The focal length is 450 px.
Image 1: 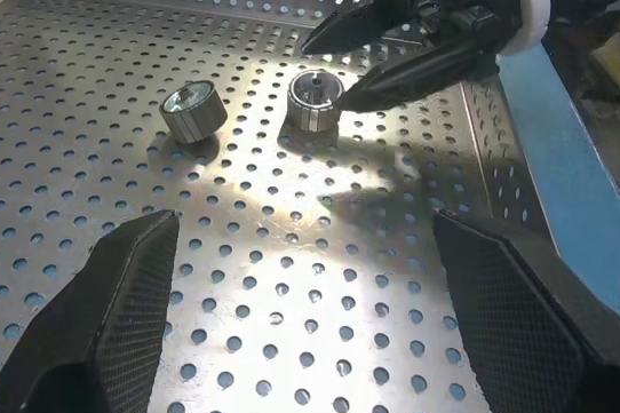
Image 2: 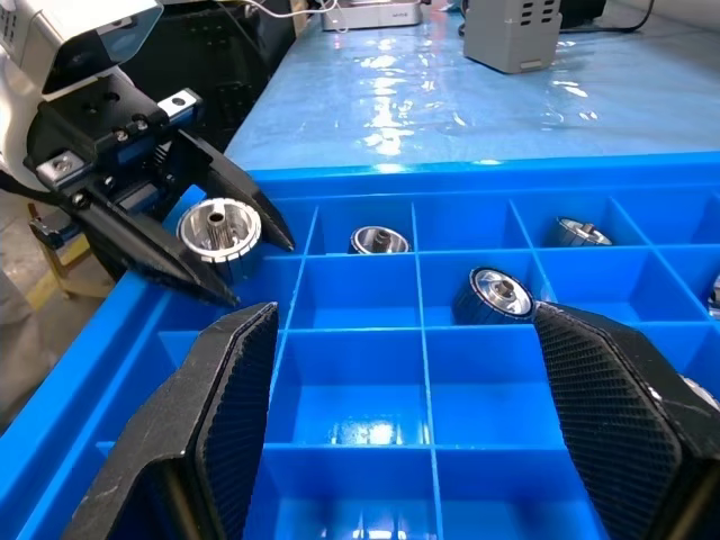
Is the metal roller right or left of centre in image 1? Left
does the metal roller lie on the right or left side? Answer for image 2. Left
